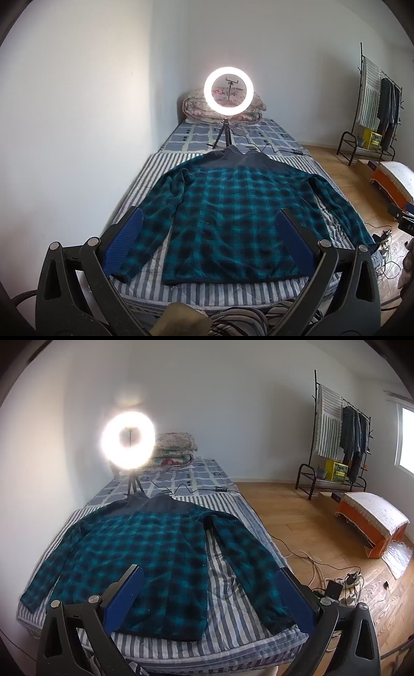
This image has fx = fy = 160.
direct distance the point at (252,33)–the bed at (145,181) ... 197.7 centimeters
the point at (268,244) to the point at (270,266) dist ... 7.8 centimeters
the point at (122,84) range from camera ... 47.5 centimeters
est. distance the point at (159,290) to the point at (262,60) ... 217.3 centimeters
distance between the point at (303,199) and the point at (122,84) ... 82.3 centimeters
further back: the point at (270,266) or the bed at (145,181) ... the bed at (145,181)
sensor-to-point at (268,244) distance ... 41.0 centimeters
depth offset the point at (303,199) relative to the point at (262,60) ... -101.4 centimeters
